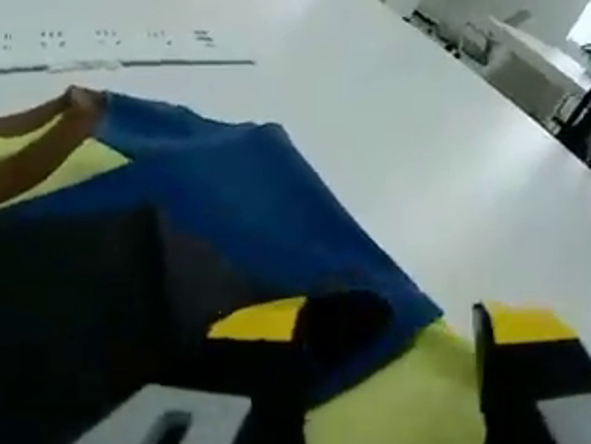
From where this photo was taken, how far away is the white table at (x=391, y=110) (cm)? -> 35.1cm
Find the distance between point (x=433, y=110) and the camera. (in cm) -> 39.1cm
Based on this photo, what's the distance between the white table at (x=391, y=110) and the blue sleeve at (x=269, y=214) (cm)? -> 20.7cm
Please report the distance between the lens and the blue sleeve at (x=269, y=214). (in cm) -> 20.0cm
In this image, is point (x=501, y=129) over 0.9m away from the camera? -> no
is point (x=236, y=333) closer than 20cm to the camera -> yes
